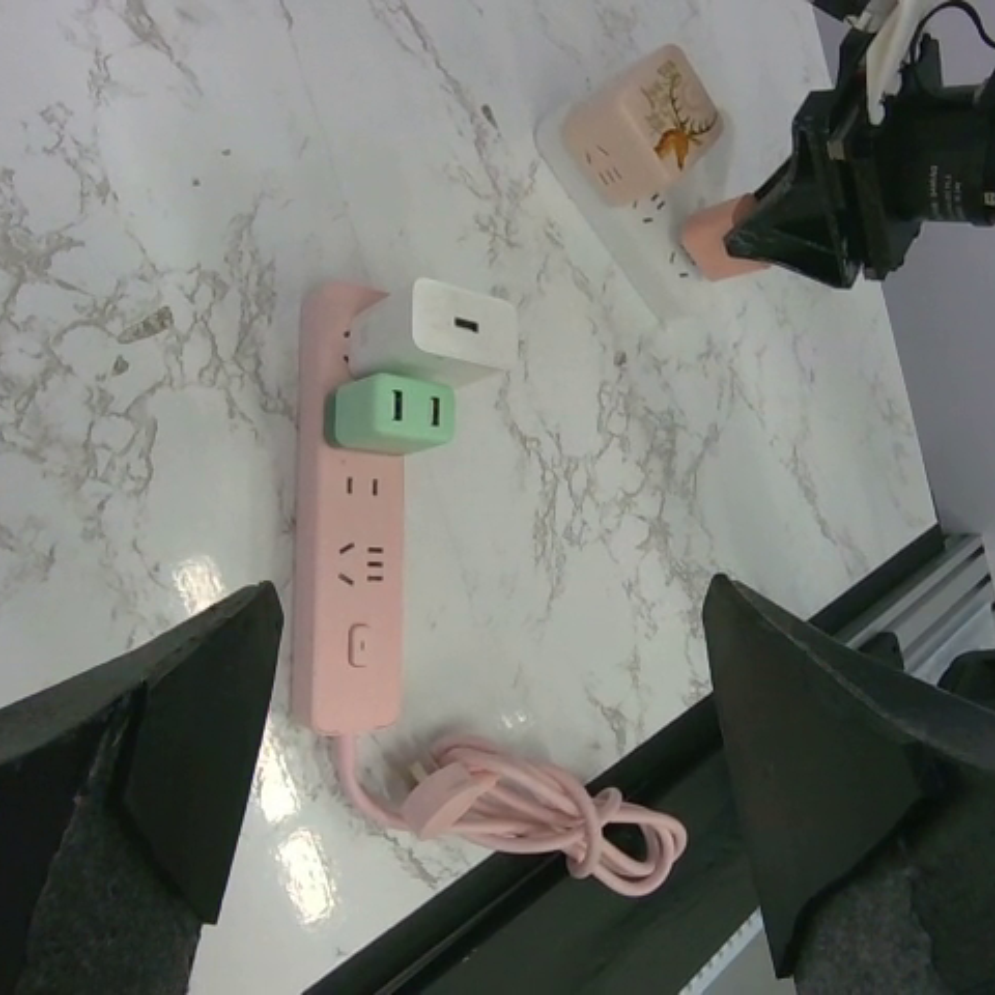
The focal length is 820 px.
1. Reading the photo as a north-up map, which of the white adapter or the pink power strip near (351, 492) would you reach first when walking in from its southern edge?
the pink power strip
2. Zoomed in at the bottom of this image and scrolling up, which of the white adapter or the pink power strip comes into view first?
the pink power strip
